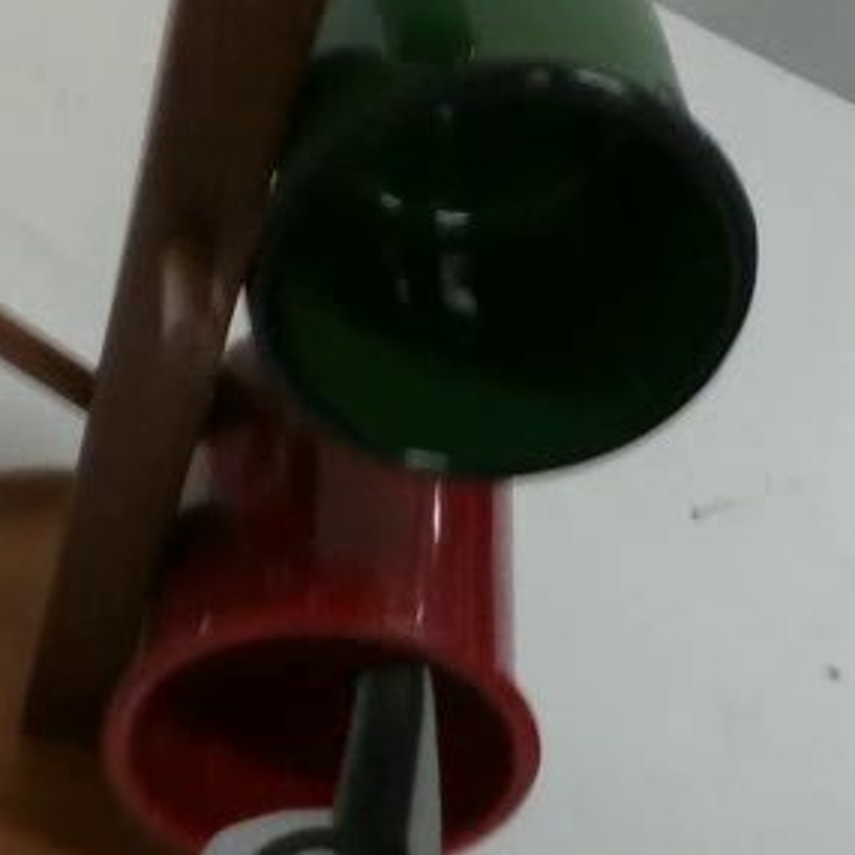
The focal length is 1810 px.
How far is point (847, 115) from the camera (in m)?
0.790
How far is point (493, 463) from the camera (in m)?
0.344
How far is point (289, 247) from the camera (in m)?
0.343
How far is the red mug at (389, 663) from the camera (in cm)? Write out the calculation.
True size: about 8.6 cm
Edges: (163, 583), (528, 713)
Size in the image = sqrt((528 - 163)^2 + (713 - 583)^2) = 387 px
Distance from the camera = focal length * true size / size in the image = 1810 * 8.6 / 387 = 40.2 cm
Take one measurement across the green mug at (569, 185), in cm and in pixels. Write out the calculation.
True size: about 8.3 cm
Edges: (297, 112), (755, 236)
Size in the image = sqrt((755 - 297)^2 + (236 - 112)^2) = 474 px
